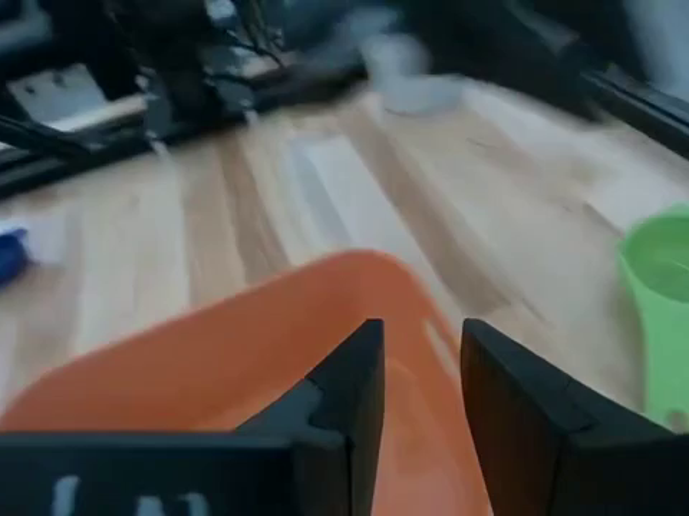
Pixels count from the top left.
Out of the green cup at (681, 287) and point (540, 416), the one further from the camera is the green cup at (681, 287).
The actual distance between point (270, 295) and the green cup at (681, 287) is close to 236 mm.
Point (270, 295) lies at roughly 241 mm from the camera.
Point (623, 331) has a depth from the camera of 263 mm.
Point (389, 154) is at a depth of 451 mm.
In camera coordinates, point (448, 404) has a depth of 238 mm.
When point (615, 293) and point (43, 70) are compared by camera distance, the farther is point (43, 70).
